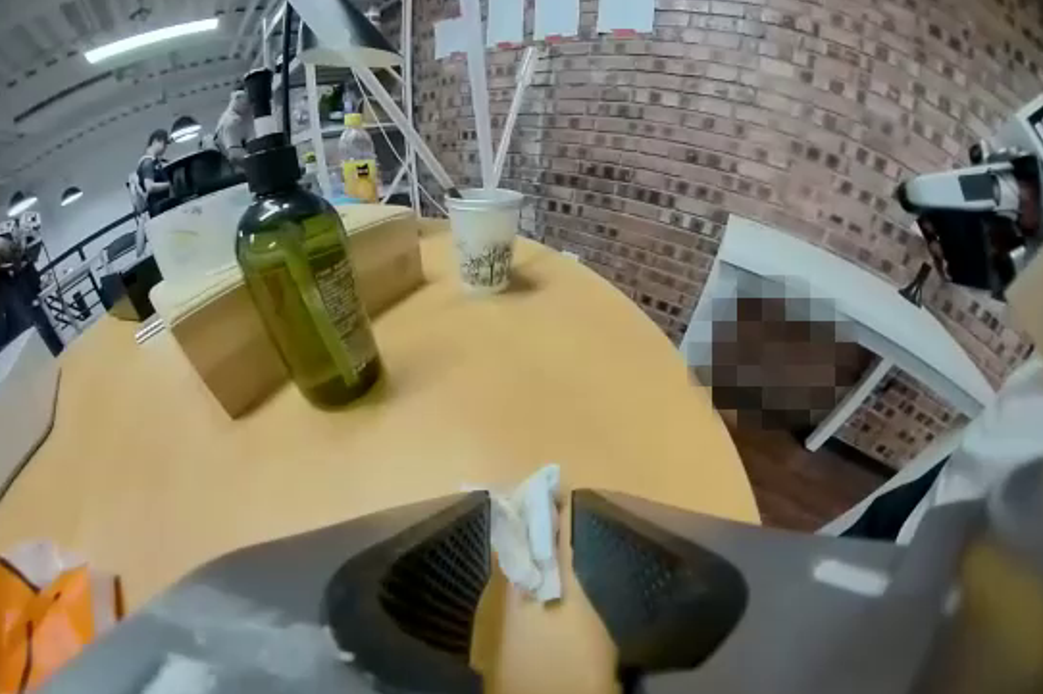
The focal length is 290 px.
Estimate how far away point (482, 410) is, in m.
0.183
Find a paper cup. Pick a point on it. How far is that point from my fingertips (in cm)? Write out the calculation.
Where the fingertips would meet: pixel (543, 479), depth ≈ 11.0 cm
Paper cup: pixel (483, 243), depth ≈ 26.0 cm
Ahead = object depth - fingertip depth = 26.0 - 11.0 = 15.0 cm
Right of the fingertips ≈ -4.5 cm
Down from the fingertips ≈ -14.9 cm
Distance = sqrt(ahead^2 + right^2 + down^2) = sqrt(15.0^2 + (-4.5)^2 + (-14.9)^2) = 21.6 cm
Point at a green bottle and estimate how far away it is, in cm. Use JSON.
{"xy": [306, 298], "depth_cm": 12.9}
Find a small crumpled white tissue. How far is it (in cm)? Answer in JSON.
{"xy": [528, 539], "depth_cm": 11.3}
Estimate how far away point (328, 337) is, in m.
0.147
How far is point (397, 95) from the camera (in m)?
1.395
